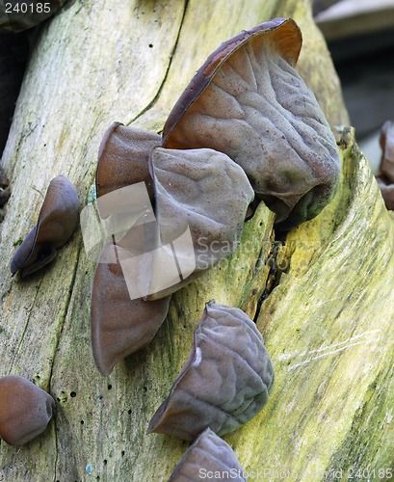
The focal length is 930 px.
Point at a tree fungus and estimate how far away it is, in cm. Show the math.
Location: (218, 378)
Opposite edges: (184, 439), (250, 320)
Span in the image = sqrt((250 - 184)^2 + (439 - 320)^2) = 136 px
True span: about 3.9 cm
Distance from the camera = focal length * true span / span in the image = 930 * 3.9 / 136 = 26.7 cm
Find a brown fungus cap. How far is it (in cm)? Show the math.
Location: (261, 120)
Opposite edges: (219, 47), (315, 215)
Span in the image = sqrt((315 - 219)^2 + (215 - 47)^2) = 193 px
True span: about 6.1 cm
Distance from the camera = focal length * true span / span in the image = 930 * 6.1 / 193 = 29.4 cm
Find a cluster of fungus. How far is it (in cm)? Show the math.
Location: (204, 200)
Opposite edges: (150, 431), (277, 18)
Span in the image = sqrt((277 - 150)^2 + (431 - 18)^2) = 432 px
True span: about 13.1 cm
Distance from the camera = focal length * true span / span in the image = 930 * 13.1 / 432 = 28.2 cm
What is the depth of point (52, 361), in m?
0.293
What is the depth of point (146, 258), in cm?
27.0
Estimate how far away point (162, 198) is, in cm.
26.5
